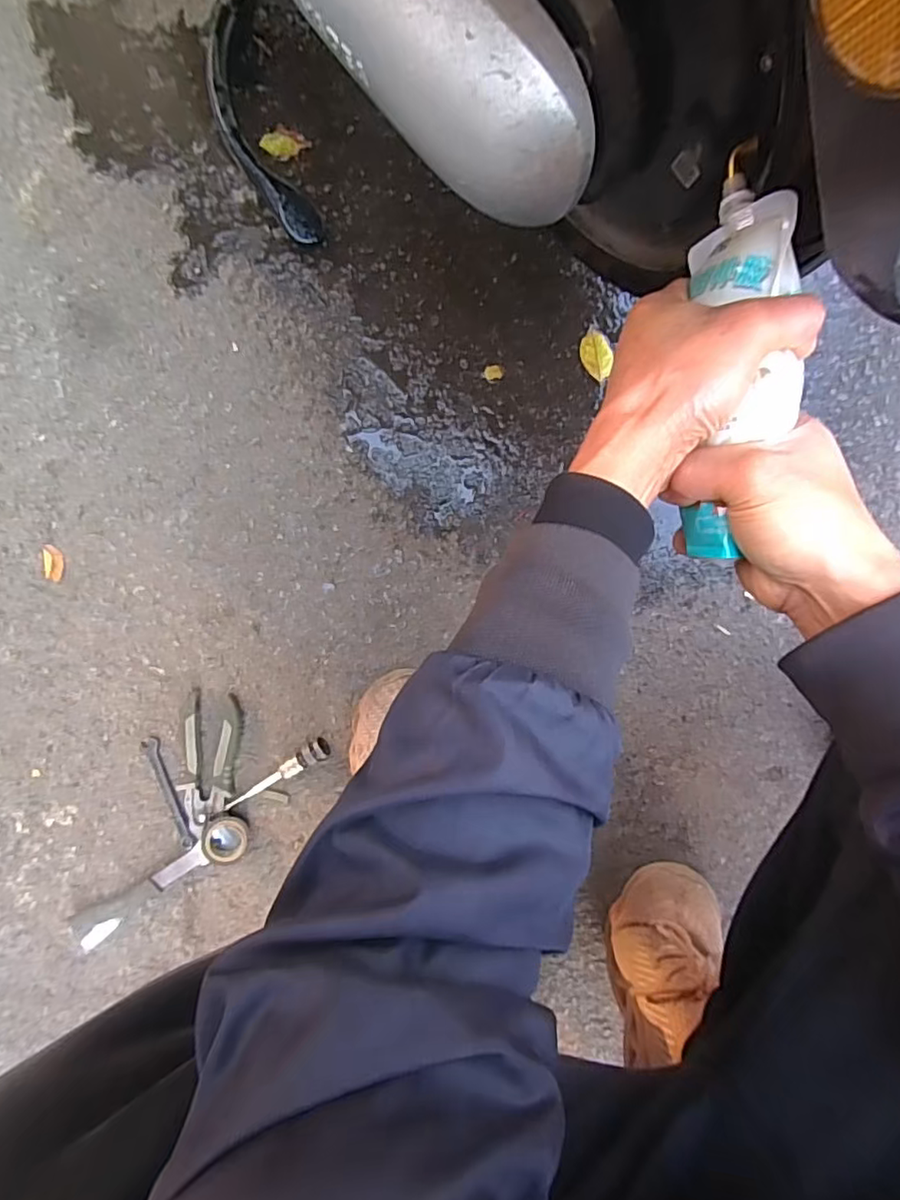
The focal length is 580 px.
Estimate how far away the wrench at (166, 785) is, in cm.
58.7
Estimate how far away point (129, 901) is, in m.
0.581
